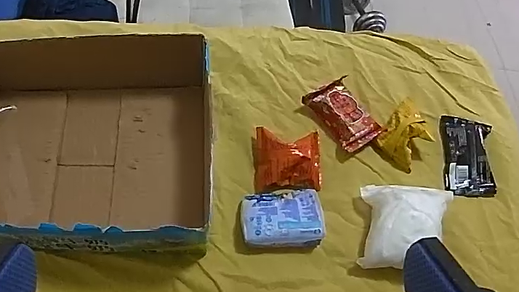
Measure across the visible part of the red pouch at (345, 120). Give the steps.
Real size ≈ 11.0 cm
Edge pixels: (319, 87), (367, 146)
Size in pixels = √((367 − 319)² + (146 − 87)²) = 76 px
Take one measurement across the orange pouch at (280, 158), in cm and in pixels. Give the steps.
Real size ≈ 9.1 cm
Edge pixels: (252, 160), (321, 157)
Size in pixels = √((321 − 252)² + (160 − 157)²) = 69 px
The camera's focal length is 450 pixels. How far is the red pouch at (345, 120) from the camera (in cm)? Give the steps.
Depth = focal length × real size ÷ size in pixels = 450 × 11.0 ÷ 76 = 65.1 cm
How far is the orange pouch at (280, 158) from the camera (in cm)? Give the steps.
Depth = focal length × real size ÷ size in pixels = 450 × 9.1 ÷ 69 = 59.3 cm
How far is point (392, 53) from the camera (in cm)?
70.4
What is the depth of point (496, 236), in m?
0.524
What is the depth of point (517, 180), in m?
0.569
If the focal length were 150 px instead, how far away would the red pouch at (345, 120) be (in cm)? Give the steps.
Depth = focal length × real size ÷ size in pixels = 150 × 11.0 ÷ 76 = 21.7 cm
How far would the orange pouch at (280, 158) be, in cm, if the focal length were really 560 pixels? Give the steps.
Depth = focal length × real size ÷ size in pixels = 560 × 9.1 ÷ 69 = 73.9 cm
